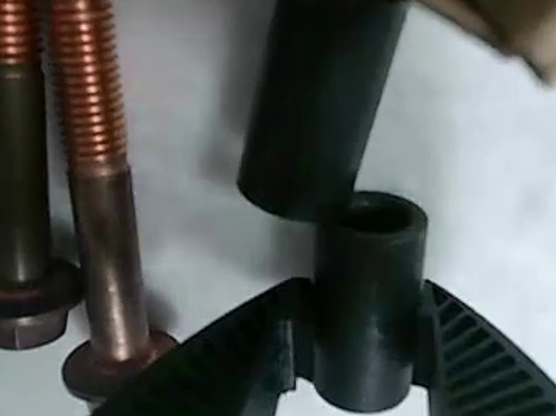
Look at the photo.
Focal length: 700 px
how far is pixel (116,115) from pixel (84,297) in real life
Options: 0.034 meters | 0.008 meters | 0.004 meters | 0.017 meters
0.034 meters
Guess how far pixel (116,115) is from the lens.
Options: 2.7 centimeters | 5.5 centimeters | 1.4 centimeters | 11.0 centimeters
11.0 centimeters
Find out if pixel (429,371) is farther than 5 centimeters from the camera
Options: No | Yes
Yes
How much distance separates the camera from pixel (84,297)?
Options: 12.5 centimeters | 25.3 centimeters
12.5 centimeters
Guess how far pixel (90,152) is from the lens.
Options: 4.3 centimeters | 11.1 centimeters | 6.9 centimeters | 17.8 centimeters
11.1 centimeters
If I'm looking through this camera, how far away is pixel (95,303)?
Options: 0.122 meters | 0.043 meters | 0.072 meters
0.122 meters
